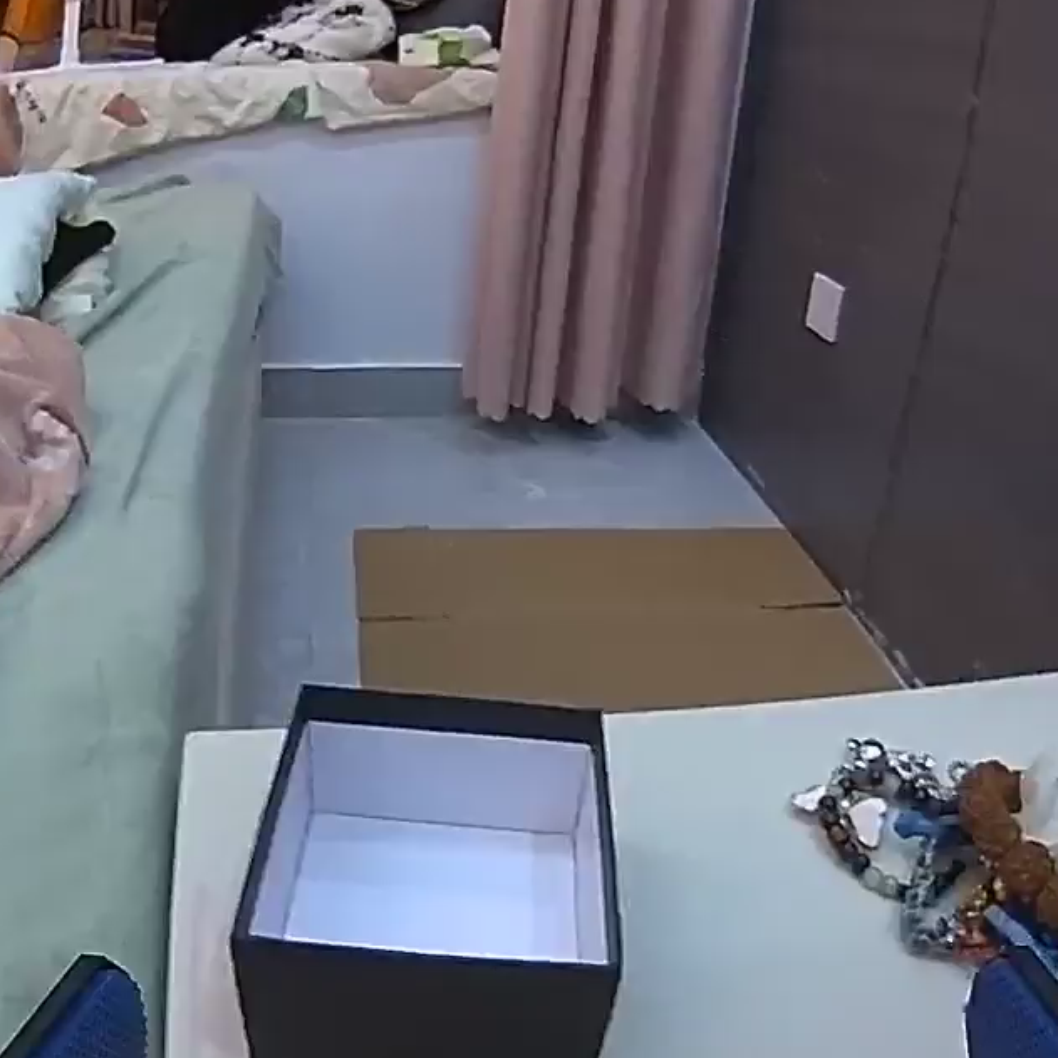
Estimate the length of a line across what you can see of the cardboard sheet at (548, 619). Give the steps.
Physical size ≈ 68.5 cm
Opposite edges: (359, 621), (854, 618)
Size in pixels = sqrt((854 - 359)^2 + (621 - 618)^2) = 495 px
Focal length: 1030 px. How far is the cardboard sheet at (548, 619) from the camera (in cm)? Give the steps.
Depth = focal length * physical size / size in pixels = 1030 * 68.5 / 495 = 142.5 cm
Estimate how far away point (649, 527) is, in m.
1.598
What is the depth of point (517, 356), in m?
1.719
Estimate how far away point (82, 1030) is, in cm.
9.1
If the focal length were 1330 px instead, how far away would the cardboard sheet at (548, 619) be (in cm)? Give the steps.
Depth = focal length * physical size / size in pixels = 1330 * 68.5 / 495 = 184.1 cm
